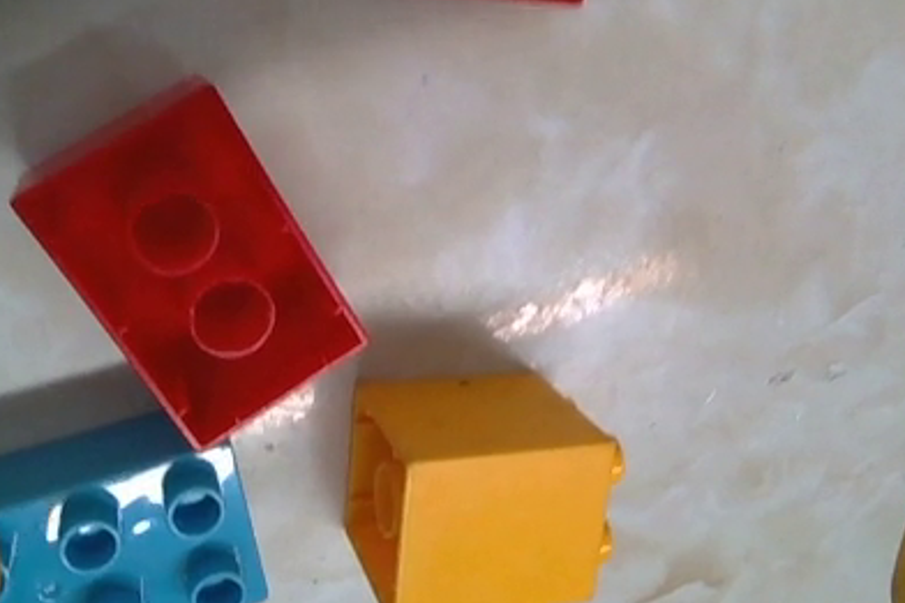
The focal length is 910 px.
In a copy of this image mirrored top-to-bottom, is the orange lego at x=483, y=479 to the left or right of the red lego at x=160, y=216? -> right
Coming at the red lego at x=160, y=216 from the same side as the orange lego at x=483, y=479: is that the right or left in the camera image? -> right
If you scatter-plot the objects' pixel coordinates on matplotlib's default y-up axes without inverting them, which of the red lego at x=160, y=216 or the orange lego at x=483, y=479 is plotted lower? -> the red lego
If the photo is trimmed a little at a time from the top, which of the orange lego at x=483, y=479 or the red lego at x=160, y=216 gets cut off first? -> the red lego
